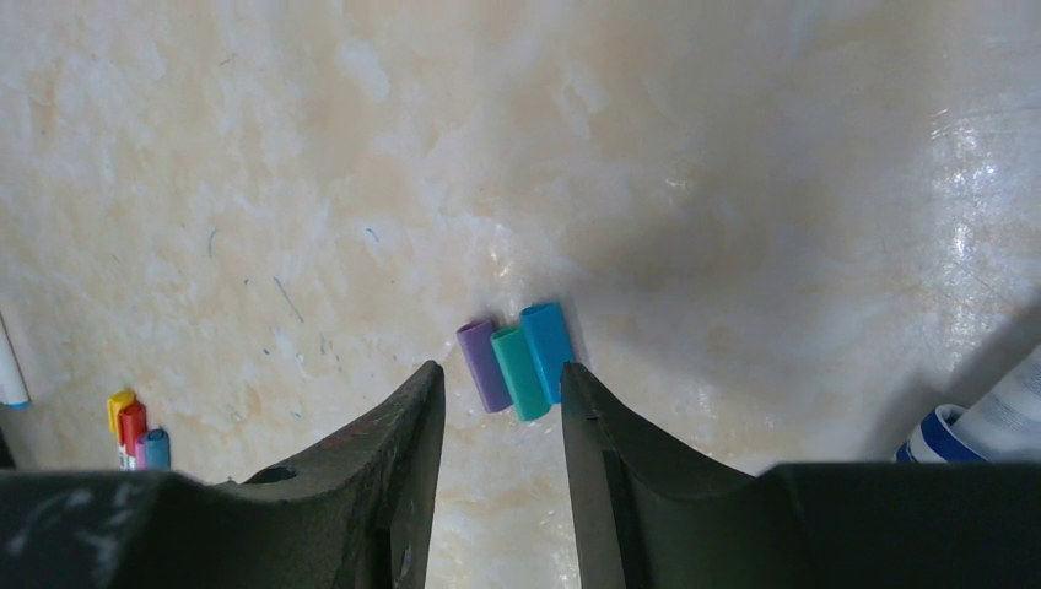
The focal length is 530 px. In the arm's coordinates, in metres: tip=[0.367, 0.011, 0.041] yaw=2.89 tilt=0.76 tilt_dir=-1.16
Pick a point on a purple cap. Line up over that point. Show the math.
Purple cap: pixel (475, 331)
Spot straight below the gripper: (538, 349)
Offset right in the picture: about -0.023 m
Offset up in the picture: about 0.001 m
Picture right, in the arm's axes = (cos(yaw), sin(yaw)) = (cos(2.89), sin(2.89)) = (-0.969, 0.249)
Picture up, in the arm's axes = (-sin(yaw), cos(yaw)) = (-0.249, -0.969)
Move = offset right * picture right + offset up * picture up = -0.023 * (-0.969, 0.249) + 0.001 * (-0.249, -0.969) = (0.022, -0.007) m
Goal = tip + move = (0.367, 0.011) + (0.022, -0.007) = (0.389, 0.004) m
Distance to move = sqrt(0.022^2 + (-0.007)^2) = 0.023 m
Already lined up (within 0.02 m)? 0.023 >= 0.02, so no
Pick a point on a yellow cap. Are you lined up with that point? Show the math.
Yellow cap: pixel (124, 398)
Spot straight below the gripper: (538, 349)
Offset right in the picture: about -0.311 m
Offset up in the picture: about -0.103 m
Picture right, in the arm's axes = (cos(yaw), sin(yaw)) = (cos(2.89), sin(2.89)) = (-0.969, 0.249)
Picture up, in the arm's axes = (-sin(yaw), cos(yaw)) = (-0.249, -0.969)
Move = offset right * picture right + offset up * picture up = -0.311 * (-0.969, 0.249) + (-0.103) * (-0.249, -0.969) = (0.327, 0.022) m
Goal = tip + move = (0.367, 0.011) + (0.327, 0.022) = (0.694, 0.033) m
Distance to move = sqrt(0.327^2 + 0.022^2) = 0.328 m
Lined up (within 0.02 m)? 0.328 >= 0.02, so no
